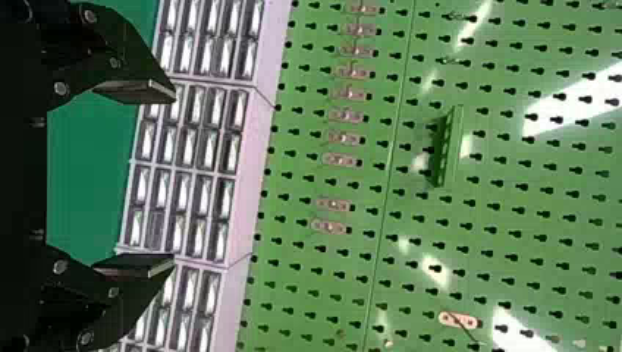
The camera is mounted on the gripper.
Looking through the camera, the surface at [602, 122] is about 64 centimetres away.
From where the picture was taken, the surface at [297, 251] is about 70 centimetres away.
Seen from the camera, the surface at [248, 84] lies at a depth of 57 centimetres.
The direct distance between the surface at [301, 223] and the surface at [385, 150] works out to 25 centimetres.
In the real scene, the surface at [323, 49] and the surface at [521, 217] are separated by 56 centimetres, point to point.
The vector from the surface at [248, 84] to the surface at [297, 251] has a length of 37 centimetres.
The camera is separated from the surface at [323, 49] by 72 centimetres.
